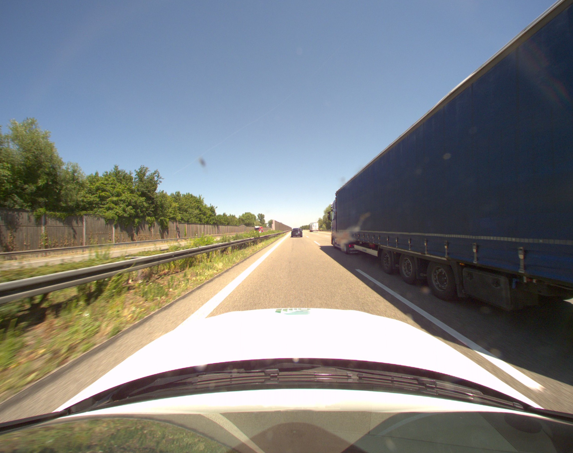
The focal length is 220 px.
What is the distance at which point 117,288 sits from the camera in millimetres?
4925

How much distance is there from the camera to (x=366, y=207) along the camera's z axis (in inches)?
348

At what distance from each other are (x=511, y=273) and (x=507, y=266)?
102mm

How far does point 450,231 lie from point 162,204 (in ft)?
140

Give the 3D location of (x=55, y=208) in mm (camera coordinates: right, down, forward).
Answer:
(-24367, -1833, 23359)

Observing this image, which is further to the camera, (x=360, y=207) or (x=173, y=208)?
(x=173, y=208)

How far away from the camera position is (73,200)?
2441cm

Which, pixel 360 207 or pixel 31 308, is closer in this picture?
pixel 31 308

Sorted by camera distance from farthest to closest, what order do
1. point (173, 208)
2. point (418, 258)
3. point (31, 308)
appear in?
point (173, 208)
point (418, 258)
point (31, 308)

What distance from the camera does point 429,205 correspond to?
4.71 m

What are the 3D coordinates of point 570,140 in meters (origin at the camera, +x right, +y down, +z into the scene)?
(3.05, -0.91, 2.28)

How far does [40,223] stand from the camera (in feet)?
70.0

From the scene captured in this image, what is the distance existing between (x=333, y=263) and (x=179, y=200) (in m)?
51.3

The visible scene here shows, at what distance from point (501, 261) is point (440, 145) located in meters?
2.46

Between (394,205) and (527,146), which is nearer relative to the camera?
(527,146)

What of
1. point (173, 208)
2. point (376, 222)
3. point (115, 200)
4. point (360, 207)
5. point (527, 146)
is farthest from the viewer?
point (173, 208)

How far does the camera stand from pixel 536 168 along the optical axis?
2.60 metres

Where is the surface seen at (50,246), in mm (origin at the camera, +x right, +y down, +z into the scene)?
(-23505, 1955, 22082)

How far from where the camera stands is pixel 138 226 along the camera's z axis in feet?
112

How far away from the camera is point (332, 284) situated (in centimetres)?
586

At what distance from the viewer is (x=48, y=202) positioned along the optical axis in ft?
72.7

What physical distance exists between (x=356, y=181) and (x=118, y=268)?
371 inches

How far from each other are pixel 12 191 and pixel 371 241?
101 feet
